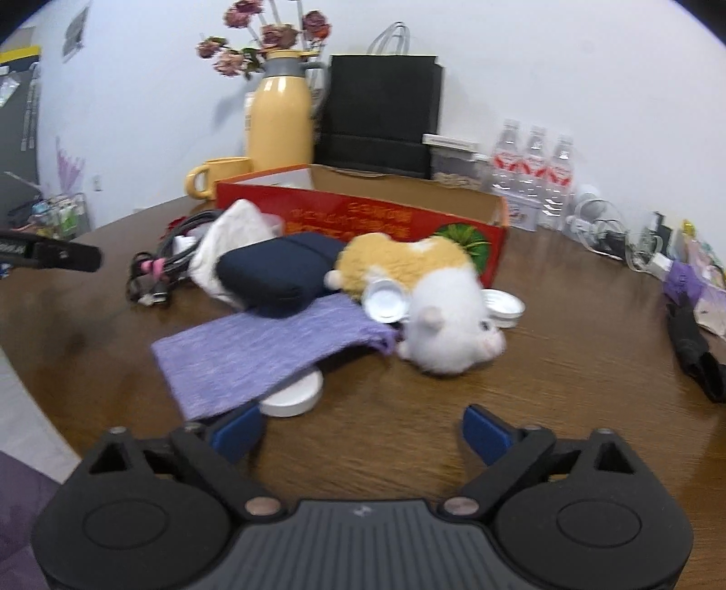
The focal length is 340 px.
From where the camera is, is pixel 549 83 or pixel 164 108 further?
pixel 164 108

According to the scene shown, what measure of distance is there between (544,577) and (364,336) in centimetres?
17.1

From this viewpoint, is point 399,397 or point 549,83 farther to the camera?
point 549,83

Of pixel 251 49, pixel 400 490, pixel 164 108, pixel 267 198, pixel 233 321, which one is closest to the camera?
pixel 400 490

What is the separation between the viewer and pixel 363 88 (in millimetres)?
592

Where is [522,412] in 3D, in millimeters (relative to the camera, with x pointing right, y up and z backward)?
(96, -51, -182)

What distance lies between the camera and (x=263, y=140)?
56.6 cm

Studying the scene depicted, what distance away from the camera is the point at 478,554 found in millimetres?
43

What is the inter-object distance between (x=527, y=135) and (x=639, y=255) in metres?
0.363

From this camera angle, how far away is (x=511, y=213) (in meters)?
0.590

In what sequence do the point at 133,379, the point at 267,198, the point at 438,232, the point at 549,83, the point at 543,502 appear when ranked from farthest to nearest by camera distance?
the point at 549,83 → the point at 267,198 → the point at 438,232 → the point at 133,379 → the point at 543,502

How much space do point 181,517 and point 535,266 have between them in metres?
0.468

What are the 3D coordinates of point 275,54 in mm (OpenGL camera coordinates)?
(-174, 541, -488)

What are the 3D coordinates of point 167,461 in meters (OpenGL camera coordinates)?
(-0.054, -0.037, -0.076)

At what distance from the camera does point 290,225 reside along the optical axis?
339 mm

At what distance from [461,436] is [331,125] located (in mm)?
719

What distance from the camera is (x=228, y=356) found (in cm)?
18.8

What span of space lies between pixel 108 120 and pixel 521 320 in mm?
1749

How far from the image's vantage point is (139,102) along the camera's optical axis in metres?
0.892

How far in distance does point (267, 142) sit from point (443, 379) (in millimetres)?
584

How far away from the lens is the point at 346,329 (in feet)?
0.664

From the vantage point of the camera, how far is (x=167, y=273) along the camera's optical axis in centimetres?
24.9

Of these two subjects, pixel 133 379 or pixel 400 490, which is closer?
pixel 400 490
